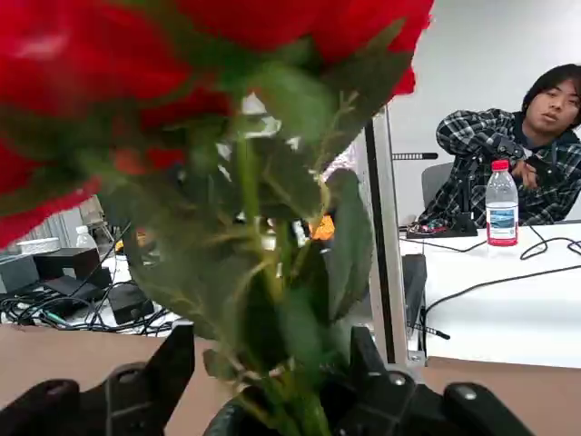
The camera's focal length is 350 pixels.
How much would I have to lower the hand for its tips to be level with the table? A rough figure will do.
22 cm
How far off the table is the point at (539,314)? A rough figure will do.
0 cm
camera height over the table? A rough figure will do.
30 cm
